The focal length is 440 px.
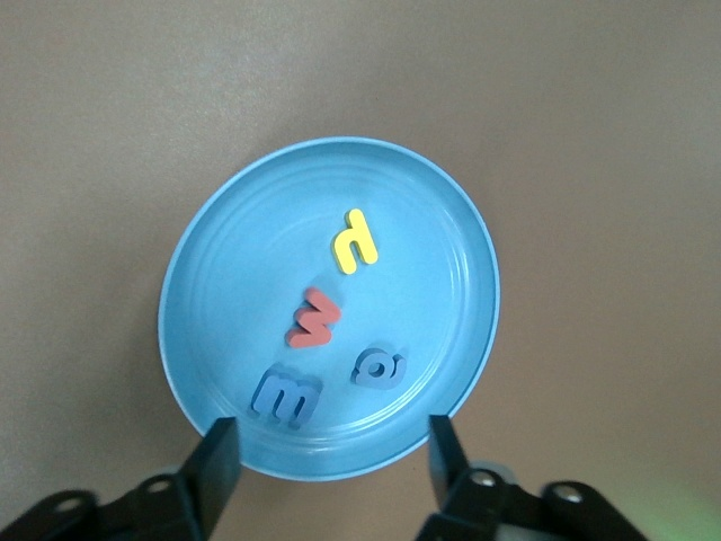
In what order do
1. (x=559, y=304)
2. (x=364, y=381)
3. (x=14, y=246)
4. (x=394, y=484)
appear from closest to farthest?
(x=14, y=246) < (x=364, y=381) < (x=394, y=484) < (x=559, y=304)

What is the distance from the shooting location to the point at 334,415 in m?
0.273

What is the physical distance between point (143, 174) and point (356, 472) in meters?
0.205

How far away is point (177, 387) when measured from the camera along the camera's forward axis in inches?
8.56

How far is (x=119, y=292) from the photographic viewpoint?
0.224 meters

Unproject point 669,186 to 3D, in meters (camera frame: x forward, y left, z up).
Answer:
(0.343, -0.244, 0.068)

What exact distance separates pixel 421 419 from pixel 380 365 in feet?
0.150

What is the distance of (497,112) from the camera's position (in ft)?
0.915

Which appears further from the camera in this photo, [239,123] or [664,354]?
[664,354]

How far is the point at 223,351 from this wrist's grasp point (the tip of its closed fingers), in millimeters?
104

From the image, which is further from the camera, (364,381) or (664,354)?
(664,354)

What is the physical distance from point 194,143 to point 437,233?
147 millimetres

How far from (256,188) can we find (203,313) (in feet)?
0.237

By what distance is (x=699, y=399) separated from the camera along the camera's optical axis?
0.407 meters

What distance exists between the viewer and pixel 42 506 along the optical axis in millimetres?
101

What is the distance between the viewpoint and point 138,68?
20.9 cm

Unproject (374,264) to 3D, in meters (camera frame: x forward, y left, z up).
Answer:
(0.264, -0.007, 0.005)

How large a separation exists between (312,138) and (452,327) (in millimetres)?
148

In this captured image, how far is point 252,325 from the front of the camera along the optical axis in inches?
9.73

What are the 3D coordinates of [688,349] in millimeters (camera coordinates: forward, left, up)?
(388, -293, -70)

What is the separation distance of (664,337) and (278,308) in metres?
0.335

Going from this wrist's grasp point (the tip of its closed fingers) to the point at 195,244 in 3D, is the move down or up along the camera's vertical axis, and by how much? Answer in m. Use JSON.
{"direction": "up", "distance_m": 0.074}

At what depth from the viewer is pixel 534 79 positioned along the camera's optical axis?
0.284 metres

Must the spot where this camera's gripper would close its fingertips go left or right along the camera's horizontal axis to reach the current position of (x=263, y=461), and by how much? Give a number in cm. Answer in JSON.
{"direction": "left", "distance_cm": 4.5}

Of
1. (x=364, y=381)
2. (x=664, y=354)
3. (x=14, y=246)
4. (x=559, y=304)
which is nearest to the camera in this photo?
(x=14, y=246)

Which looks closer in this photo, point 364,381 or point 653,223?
point 364,381

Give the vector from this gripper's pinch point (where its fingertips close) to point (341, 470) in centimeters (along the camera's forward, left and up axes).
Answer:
(9.7, 0.2, -5.9)
